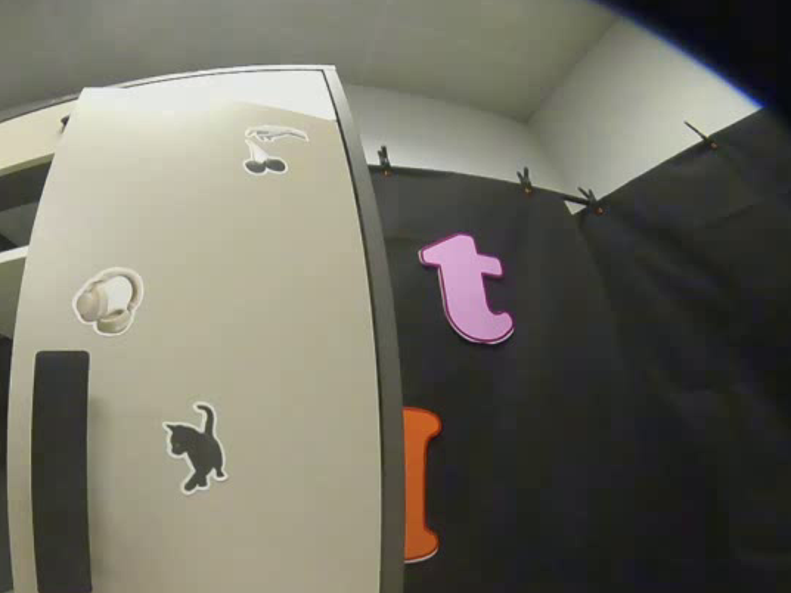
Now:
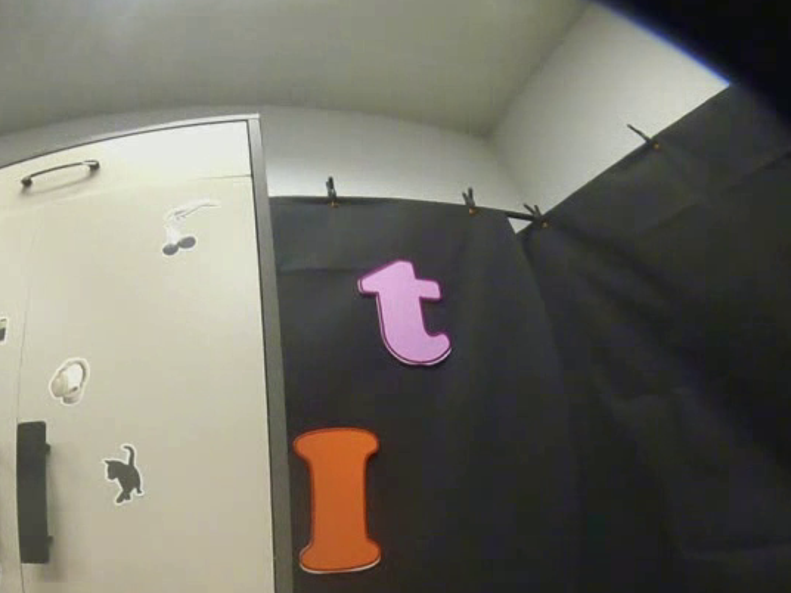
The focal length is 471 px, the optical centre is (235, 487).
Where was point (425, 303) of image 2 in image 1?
[488, 279]
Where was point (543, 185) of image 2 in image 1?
[590, 173]
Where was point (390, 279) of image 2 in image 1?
[452, 252]
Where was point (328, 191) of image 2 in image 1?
[381, 160]
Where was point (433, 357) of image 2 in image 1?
[496, 336]
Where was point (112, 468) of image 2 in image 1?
[179, 437]
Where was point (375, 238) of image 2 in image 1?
[434, 210]
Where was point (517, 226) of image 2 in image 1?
[573, 209]
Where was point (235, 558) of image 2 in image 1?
[338, 552]
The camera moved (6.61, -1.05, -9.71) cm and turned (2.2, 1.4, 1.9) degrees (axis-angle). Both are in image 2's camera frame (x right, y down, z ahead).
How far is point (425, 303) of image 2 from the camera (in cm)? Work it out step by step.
Match in image 1: (488, 279)
Lens distortion: too large to triangulate
Depth ≈ 94.0 cm
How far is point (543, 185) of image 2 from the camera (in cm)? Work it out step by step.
Match in image 1: (590, 173)
Lens distortion: too large to triangulate
Depth ≈ 116.0 cm
